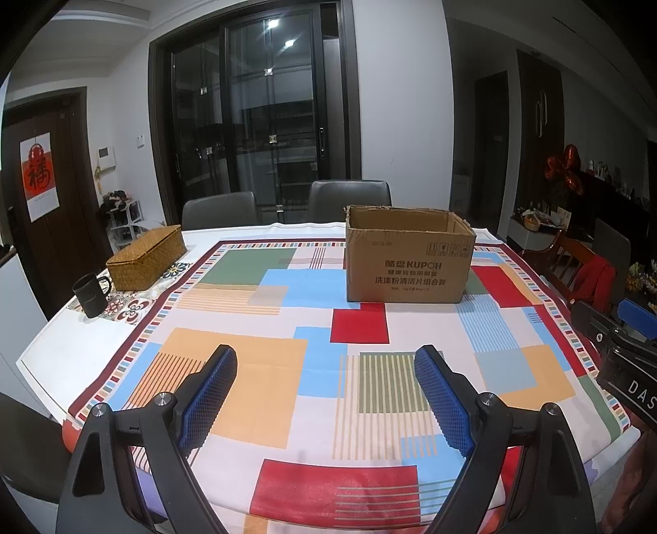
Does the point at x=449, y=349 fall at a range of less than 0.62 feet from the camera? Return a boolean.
False
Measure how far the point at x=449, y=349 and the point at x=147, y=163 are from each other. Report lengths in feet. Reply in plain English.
Around 7.3 feet.
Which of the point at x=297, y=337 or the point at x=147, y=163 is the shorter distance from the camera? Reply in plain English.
It's the point at x=297, y=337.
